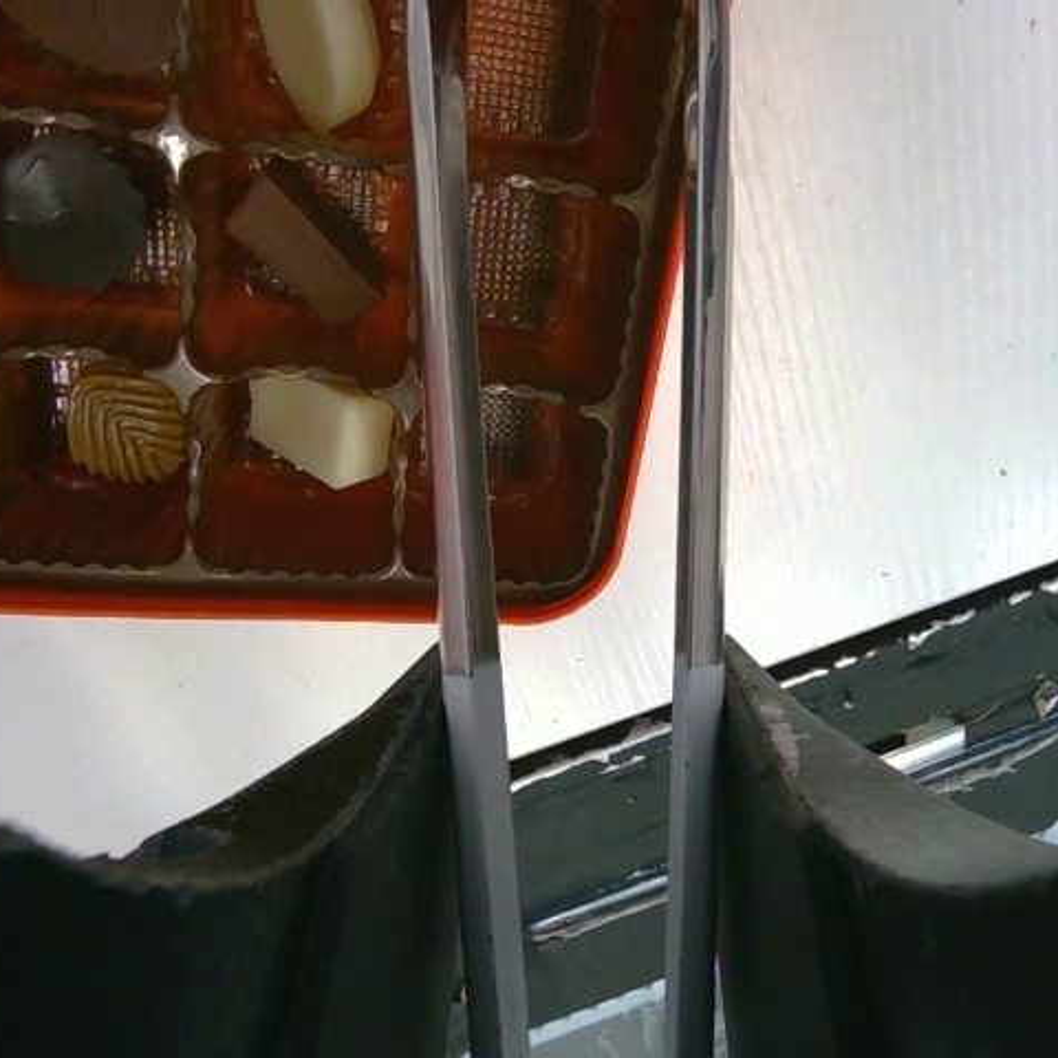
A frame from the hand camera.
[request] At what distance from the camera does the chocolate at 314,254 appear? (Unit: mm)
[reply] 199 mm
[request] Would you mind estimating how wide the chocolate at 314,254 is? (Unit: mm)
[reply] 16 mm
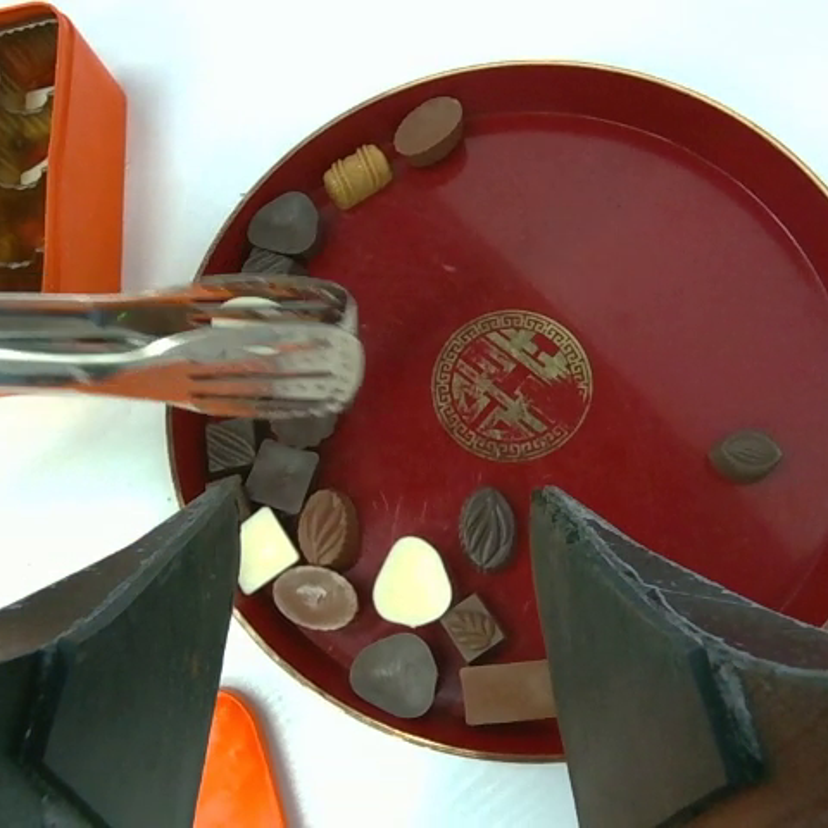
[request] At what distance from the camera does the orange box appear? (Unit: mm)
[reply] 331 mm
